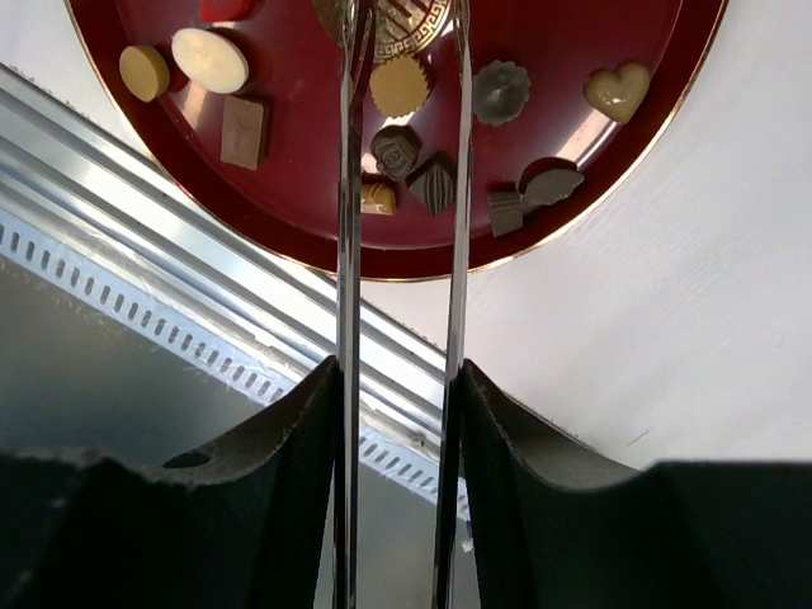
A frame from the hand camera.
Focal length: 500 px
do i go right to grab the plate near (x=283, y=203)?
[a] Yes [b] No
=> b
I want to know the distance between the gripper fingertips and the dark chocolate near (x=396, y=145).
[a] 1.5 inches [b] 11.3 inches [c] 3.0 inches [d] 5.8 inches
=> d
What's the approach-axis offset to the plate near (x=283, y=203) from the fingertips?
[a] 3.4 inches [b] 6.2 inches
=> b
